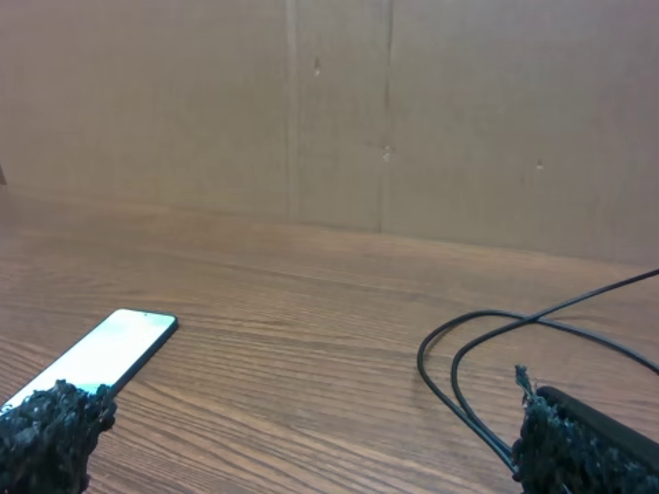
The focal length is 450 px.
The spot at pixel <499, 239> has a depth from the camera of 603 mm.
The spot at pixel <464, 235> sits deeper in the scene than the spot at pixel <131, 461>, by 314 mm.
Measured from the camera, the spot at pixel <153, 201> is 780 mm away.
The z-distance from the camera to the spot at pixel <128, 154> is 760 mm.
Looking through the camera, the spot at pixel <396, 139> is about 599 mm away.
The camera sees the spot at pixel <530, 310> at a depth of 466 mm.
